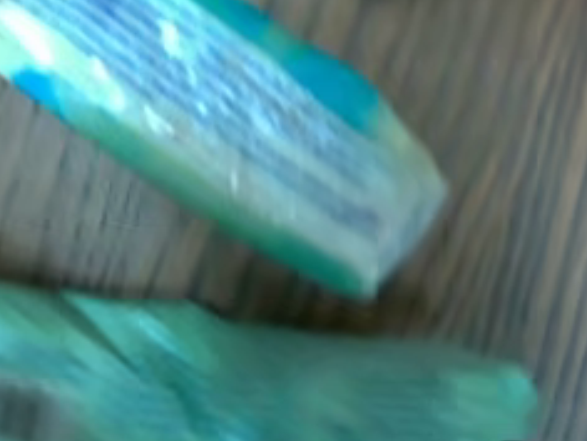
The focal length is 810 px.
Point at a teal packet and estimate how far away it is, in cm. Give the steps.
Position in the image: (259, 130)
Edge pixels: (154, 182), (261, 14)
Apparent size = √((261 − 154)² + (182 − 14)²) = 199 px
True size ≈ 3.1 cm
Distance from the camera = focal length × true size / apparent size = 810 × 3.1 / 199 = 12.6 cm
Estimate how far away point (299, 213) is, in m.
0.12
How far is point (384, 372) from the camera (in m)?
0.15
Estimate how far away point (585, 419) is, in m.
0.17
